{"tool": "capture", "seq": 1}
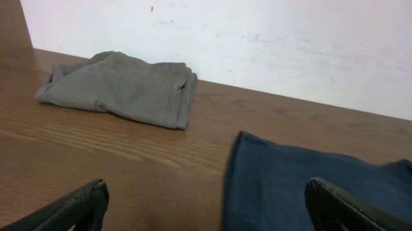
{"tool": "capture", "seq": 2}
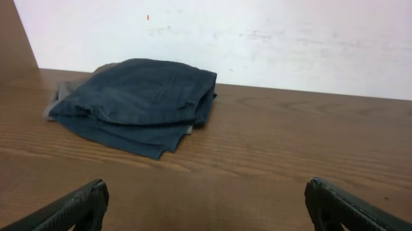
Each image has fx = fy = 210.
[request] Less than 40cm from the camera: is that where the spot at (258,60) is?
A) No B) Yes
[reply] A) No
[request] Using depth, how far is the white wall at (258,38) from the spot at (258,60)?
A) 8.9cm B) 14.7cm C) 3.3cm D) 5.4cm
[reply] D) 5.4cm
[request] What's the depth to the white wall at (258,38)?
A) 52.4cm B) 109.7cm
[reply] A) 52.4cm
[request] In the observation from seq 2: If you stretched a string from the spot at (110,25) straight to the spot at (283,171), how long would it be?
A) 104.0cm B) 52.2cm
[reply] B) 52.2cm
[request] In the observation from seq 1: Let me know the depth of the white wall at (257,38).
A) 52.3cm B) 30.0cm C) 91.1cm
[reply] A) 52.3cm
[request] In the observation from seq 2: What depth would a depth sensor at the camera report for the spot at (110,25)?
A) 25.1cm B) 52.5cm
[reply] B) 52.5cm
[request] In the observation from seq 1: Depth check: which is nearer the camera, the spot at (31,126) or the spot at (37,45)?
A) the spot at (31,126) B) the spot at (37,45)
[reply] A) the spot at (31,126)
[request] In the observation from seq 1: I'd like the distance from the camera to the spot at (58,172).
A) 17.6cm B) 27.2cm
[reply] B) 27.2cm
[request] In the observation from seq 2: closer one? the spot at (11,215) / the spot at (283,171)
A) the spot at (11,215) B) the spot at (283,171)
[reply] A) the spot at (11,215)
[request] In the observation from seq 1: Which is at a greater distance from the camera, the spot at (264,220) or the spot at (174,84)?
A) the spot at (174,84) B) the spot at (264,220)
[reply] A) the spot at (174,84)
